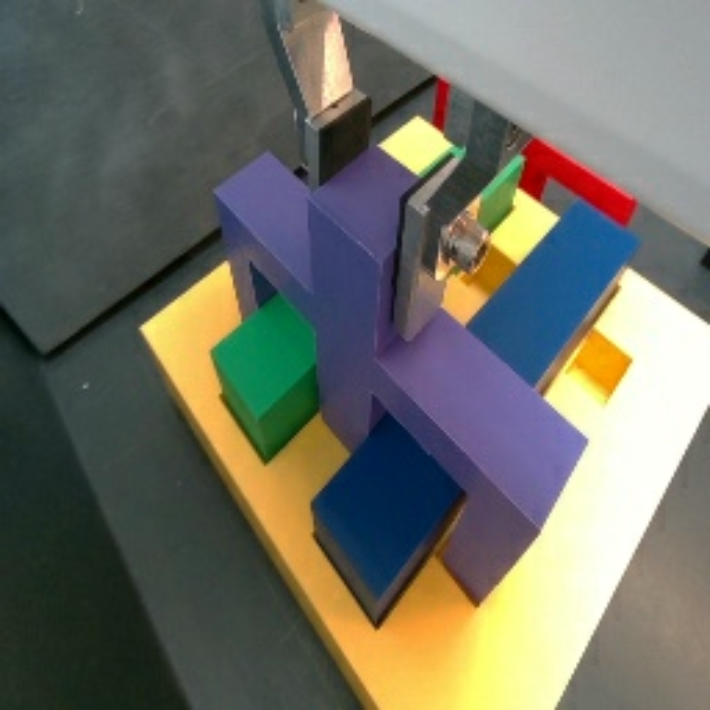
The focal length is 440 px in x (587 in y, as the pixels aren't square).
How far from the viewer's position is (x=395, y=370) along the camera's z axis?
0.475 feet

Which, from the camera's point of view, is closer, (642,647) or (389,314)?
(389,314)

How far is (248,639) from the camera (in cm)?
21.5

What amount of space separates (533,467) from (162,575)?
195 mm

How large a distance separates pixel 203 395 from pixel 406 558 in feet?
0.396

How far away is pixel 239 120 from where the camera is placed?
34.7 cm

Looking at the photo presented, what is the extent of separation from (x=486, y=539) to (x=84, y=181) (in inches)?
12.01

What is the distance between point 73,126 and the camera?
0.291 metres

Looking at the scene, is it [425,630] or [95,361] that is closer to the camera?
[425,630]

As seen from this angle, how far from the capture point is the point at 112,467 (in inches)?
10.20

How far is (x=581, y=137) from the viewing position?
0.063m

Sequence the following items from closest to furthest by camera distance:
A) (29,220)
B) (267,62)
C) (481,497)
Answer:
(481,497) < (29,220) < (267,62)

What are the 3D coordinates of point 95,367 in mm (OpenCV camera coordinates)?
(-171, 5, 293)

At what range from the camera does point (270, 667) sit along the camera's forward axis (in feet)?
0.688

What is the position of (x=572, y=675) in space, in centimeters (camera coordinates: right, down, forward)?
(10.9, 11.4, 20.6)

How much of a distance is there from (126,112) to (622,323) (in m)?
0.337

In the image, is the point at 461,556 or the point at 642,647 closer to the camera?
the point at 461,556

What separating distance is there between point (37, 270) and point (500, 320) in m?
0.290

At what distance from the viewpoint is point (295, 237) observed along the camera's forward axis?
0.568 feet

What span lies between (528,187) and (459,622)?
9.84 inches

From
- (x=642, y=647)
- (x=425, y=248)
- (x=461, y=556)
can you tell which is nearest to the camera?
(x=425, y=248)

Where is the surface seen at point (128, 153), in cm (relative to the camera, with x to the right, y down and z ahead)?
(-15.6, -11.0, 30.8)

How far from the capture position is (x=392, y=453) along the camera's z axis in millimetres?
171
